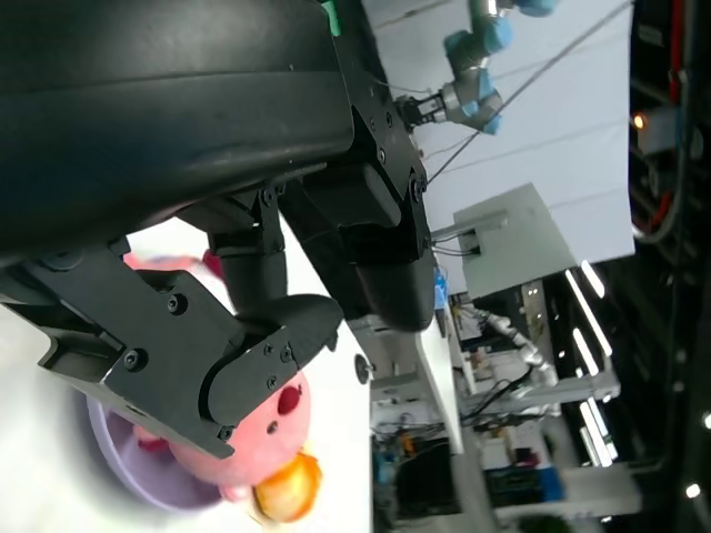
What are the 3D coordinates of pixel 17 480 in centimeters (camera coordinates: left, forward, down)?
(18.2, 23.0, 11.3)

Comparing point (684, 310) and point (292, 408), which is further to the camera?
point (684, 310)

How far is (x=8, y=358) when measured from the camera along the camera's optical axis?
0.790 ft

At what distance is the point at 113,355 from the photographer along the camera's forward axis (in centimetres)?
7.5

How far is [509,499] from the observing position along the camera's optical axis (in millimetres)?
5035

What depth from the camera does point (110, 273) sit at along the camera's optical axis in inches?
2.86

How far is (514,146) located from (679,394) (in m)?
3.341

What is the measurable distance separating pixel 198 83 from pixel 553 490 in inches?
235.19

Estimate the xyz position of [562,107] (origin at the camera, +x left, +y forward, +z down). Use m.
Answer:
(-0.929, 2.021, -0.738)

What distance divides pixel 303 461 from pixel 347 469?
227 millimetres

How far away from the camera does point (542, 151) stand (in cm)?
215.2

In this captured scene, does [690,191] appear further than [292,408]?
Yes

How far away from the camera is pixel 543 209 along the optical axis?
153.6 centimetres

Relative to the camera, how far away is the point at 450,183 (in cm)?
224.0

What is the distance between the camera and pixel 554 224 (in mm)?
1473

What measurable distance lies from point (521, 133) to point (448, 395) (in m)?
1.316

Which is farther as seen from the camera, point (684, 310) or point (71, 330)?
point (684, 310)
